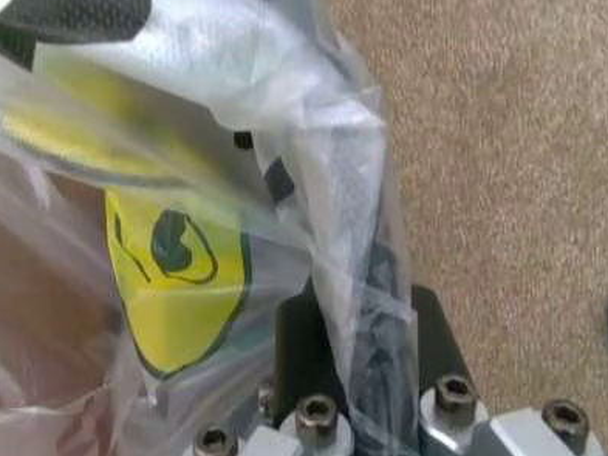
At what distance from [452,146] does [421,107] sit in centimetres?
2.9

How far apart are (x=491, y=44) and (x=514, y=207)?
0.282 ft

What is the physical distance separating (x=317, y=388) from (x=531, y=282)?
0.837 feet

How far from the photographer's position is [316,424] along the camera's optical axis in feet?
0.28

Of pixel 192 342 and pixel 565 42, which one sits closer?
pixel 192 342

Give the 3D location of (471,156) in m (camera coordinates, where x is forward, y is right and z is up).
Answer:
(0.335, 0.109, 0.034)

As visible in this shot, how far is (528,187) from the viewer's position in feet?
1.06

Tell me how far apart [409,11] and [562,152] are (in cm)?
12.4

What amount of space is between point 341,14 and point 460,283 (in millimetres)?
167

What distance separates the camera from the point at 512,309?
308mm

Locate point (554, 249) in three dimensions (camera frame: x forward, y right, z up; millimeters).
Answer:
(312, 154, -10)

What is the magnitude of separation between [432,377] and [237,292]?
0.190 feet

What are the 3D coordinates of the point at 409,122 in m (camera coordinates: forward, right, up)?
(0.347, 0.071, 0.053)

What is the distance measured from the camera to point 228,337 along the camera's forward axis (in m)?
0.14

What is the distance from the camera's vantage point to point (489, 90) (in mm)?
340

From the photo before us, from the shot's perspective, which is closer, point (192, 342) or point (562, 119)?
point (192, 342)

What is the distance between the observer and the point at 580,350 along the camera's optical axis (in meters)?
0.30

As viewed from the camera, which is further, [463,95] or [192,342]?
[463,95]

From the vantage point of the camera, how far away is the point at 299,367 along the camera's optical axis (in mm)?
100

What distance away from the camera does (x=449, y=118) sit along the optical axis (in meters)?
0.34

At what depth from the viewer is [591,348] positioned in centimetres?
29.5
